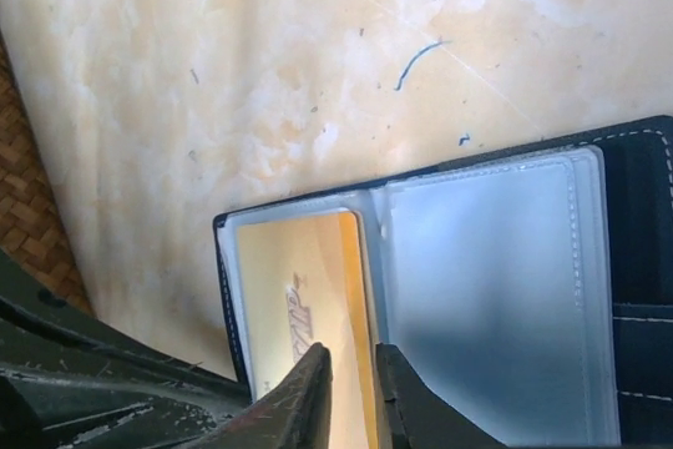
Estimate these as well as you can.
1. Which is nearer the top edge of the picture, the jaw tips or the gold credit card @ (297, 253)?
the gold credit card @ (297, 253)
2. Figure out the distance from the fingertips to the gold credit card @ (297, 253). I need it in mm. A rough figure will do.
44
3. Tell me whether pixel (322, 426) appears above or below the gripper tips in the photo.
below
